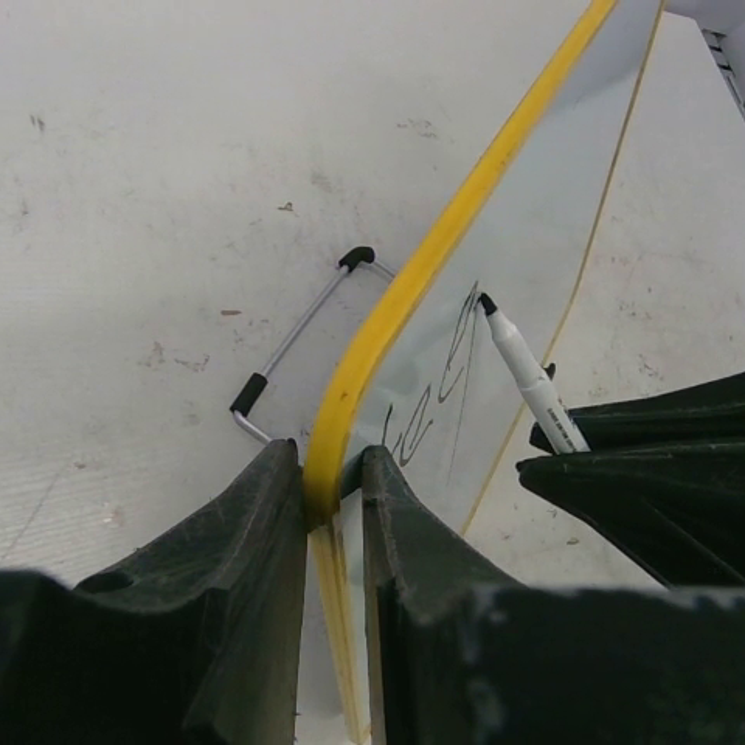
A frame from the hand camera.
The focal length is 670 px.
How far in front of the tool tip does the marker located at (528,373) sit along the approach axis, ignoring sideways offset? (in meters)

0.053m along the approach axis.

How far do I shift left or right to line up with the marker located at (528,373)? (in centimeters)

5.9cm right.

